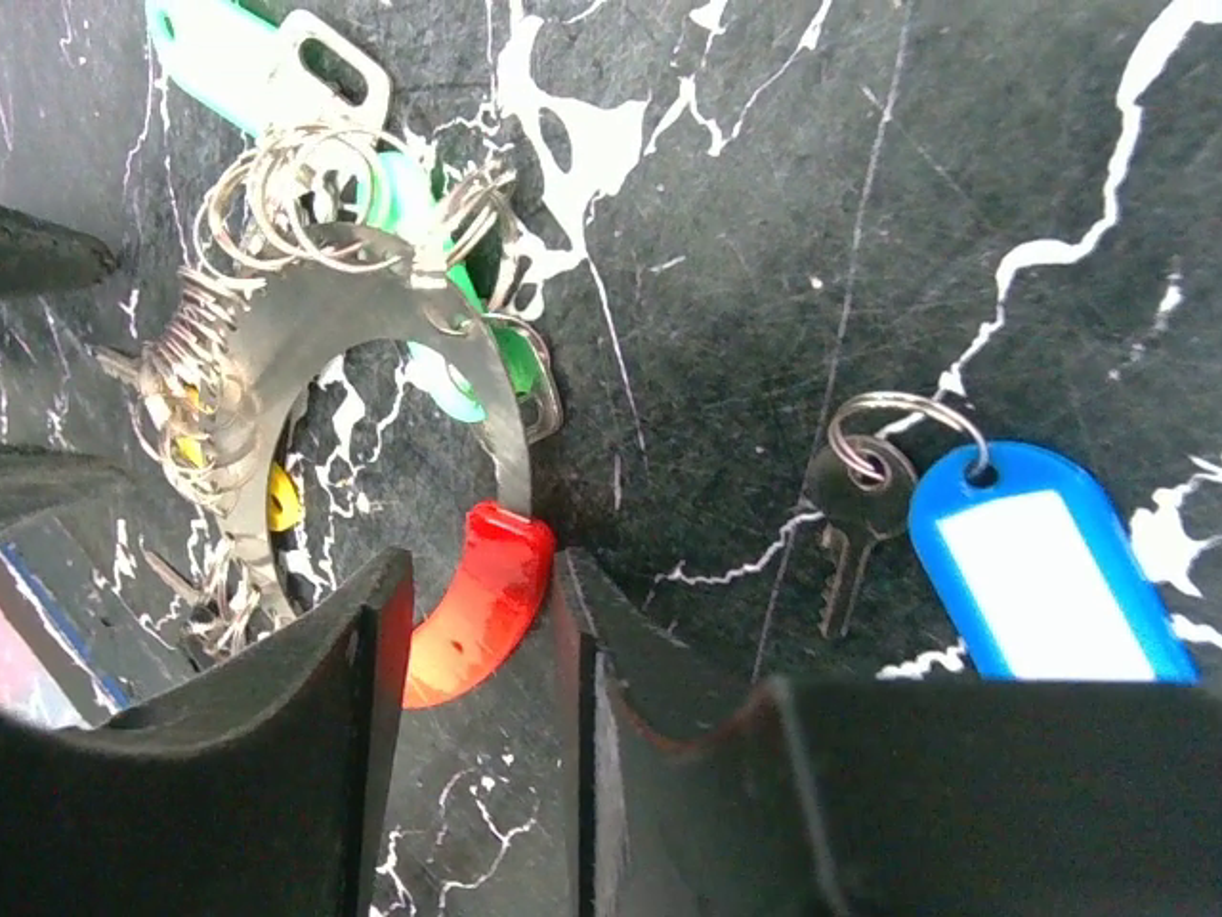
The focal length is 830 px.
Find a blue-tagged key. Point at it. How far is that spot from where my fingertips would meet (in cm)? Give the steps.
Where the fingertips would meet: pixel (477, 565), depth ≈ 14.9 cm
Blue-tagged key: pixel (1051, 600), depth ≈ 9.8 cm
Forward = object depth - fingertip depth = 9.8 - 14.9 = -5.1 cm
Right of the fingertips ≈ 7.1 cm
Down from the fingertips ≈ -0.2 cm
Straight-line distance = √(forward² + right² + down²) = √((-5.1)² + 7.1² + (-0.2)²) = 8.7 cm
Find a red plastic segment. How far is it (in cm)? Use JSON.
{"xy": [470, 631], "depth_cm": 16.5}
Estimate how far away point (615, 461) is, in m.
0.14
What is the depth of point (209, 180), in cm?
17.9
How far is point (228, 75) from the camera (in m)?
0.16
